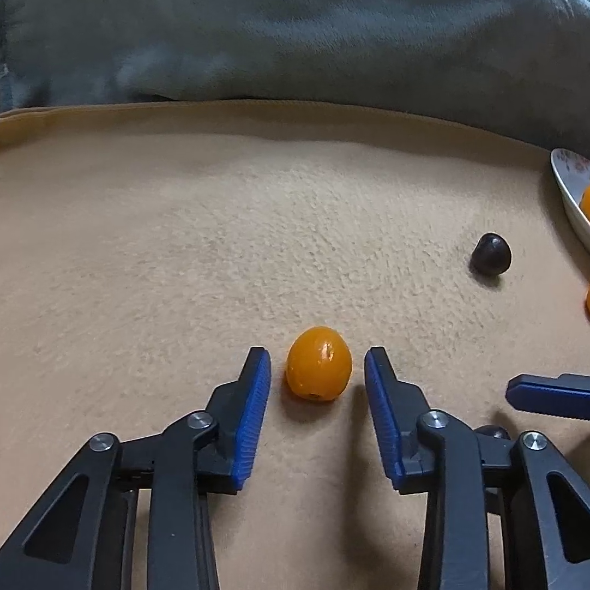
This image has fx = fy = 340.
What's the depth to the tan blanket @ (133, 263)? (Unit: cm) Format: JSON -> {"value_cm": 14.1}
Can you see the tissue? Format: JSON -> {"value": false}
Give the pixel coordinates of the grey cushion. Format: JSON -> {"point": [269, 17]}
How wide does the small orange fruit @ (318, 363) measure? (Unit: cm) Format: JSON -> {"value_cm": 2.4}
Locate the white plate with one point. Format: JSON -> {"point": [569, 180]}
